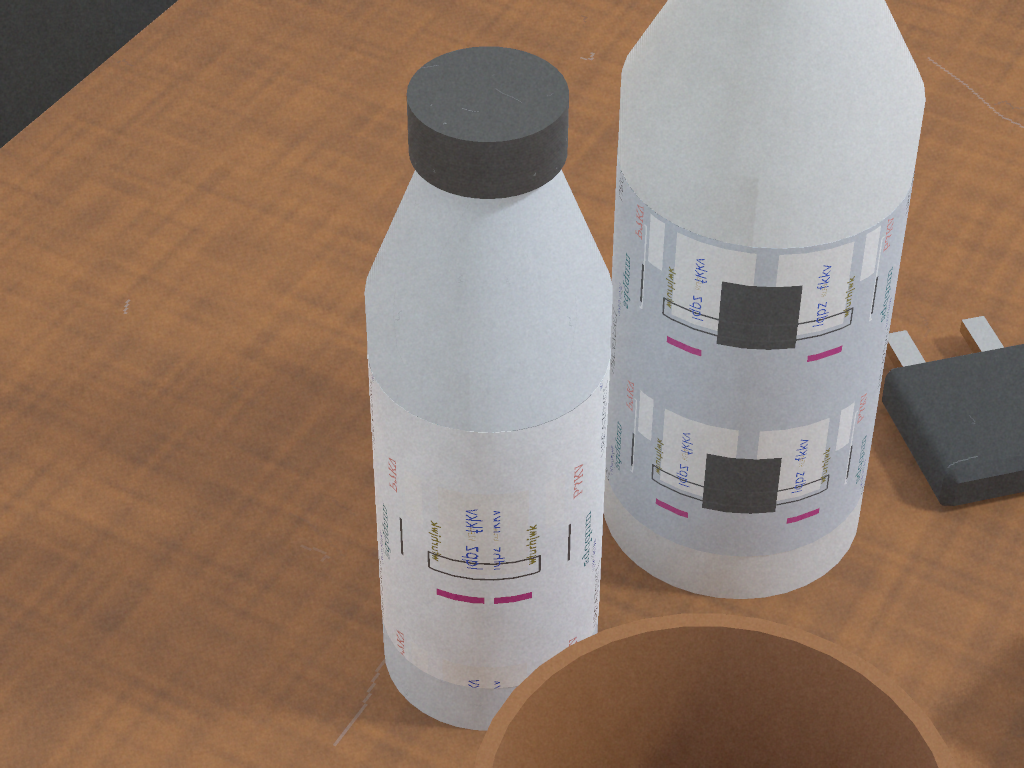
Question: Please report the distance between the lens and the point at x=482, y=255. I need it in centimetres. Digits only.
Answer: 41.8

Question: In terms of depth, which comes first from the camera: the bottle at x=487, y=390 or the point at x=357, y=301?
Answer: bottle at x=487, y=390

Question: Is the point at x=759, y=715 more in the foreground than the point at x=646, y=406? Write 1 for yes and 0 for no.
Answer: 1

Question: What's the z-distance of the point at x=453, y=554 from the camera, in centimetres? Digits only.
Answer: 46.4

